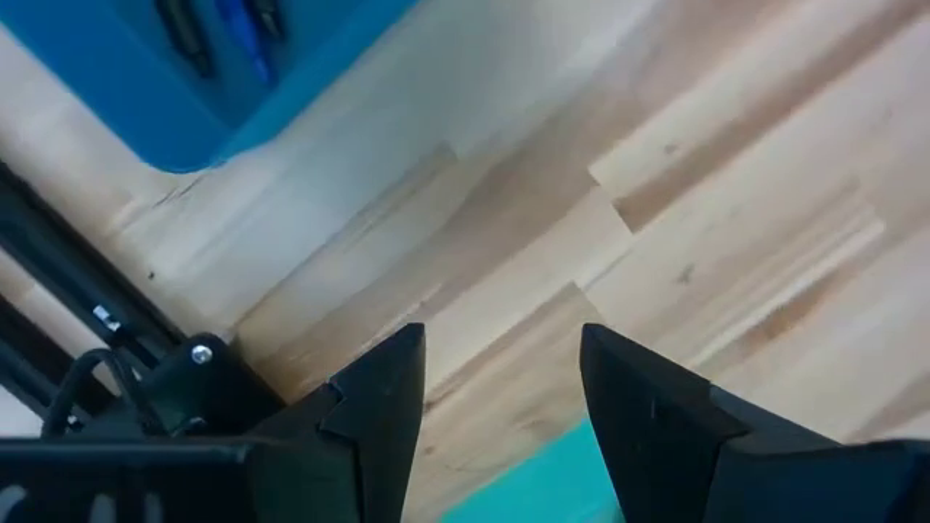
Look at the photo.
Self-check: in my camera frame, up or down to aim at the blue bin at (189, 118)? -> Up, toward the blue bin.
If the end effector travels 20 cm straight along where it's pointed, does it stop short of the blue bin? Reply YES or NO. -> NO
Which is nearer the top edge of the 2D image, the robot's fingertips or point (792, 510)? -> The robot's fingertips are closer to the top edge than point (792, 510).
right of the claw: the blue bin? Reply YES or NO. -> NO
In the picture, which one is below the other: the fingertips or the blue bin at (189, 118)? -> The fingertips appear below the blue bin at (189, 118) in the picture.
